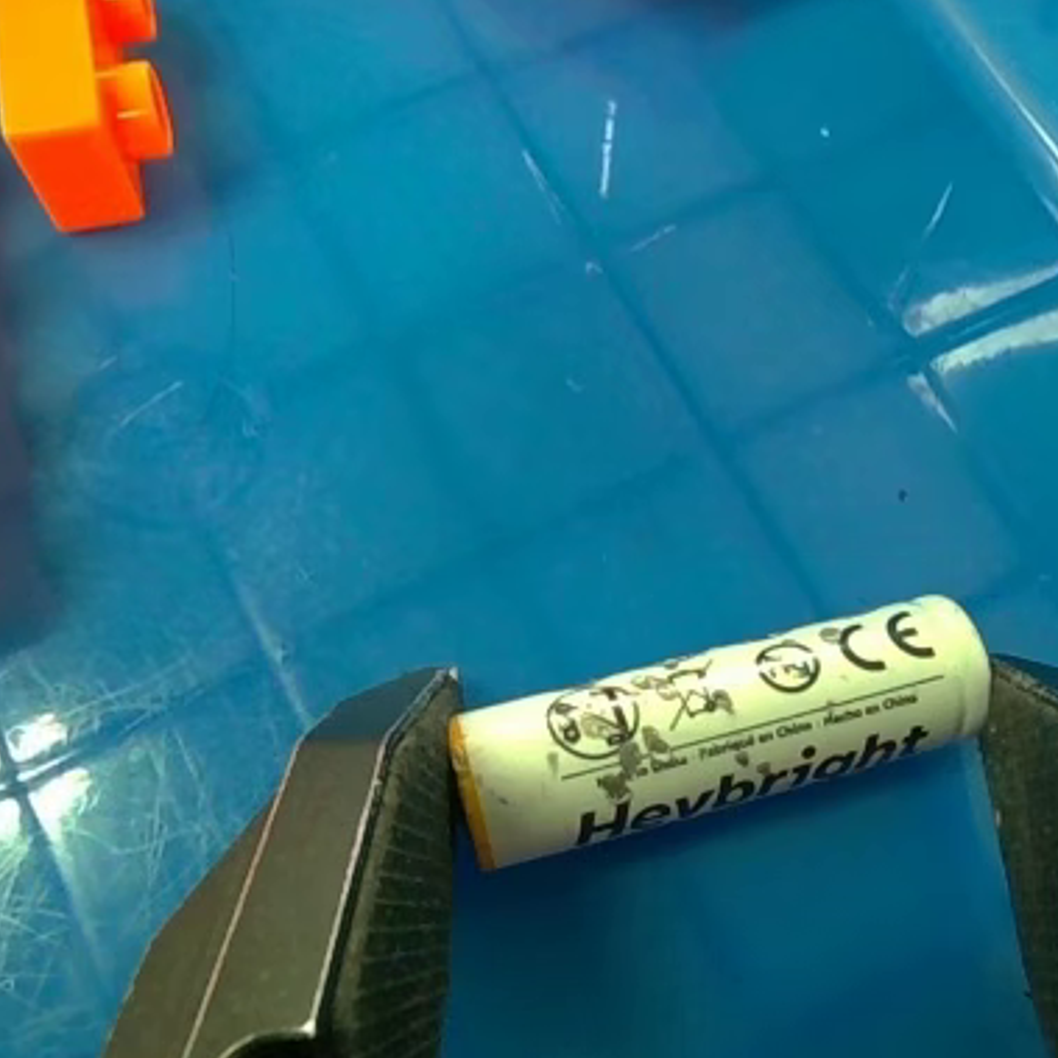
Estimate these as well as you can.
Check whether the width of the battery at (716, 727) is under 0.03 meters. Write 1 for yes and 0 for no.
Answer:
1
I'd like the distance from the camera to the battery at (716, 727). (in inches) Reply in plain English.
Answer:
The battery at (716, 727) is at a depth of 3.8 inches.
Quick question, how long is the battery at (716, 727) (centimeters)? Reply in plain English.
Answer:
The estimate for the length of the battery at (716, 727) is 4.9 centimeters.
